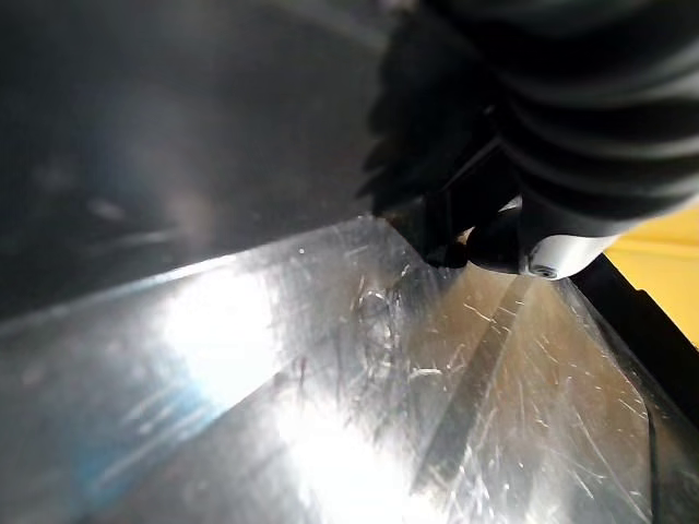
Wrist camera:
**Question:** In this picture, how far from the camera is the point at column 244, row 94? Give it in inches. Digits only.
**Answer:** 2.9

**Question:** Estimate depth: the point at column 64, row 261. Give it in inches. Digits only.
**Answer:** 3.4

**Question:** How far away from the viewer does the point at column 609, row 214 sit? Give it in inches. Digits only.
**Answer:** 3.1

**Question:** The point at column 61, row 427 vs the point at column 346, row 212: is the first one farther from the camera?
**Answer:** no

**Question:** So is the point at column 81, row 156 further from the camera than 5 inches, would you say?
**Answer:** no

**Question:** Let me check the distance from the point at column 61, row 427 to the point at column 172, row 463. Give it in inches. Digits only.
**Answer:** 1.1

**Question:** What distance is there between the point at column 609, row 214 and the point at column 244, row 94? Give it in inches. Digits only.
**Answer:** 3.5

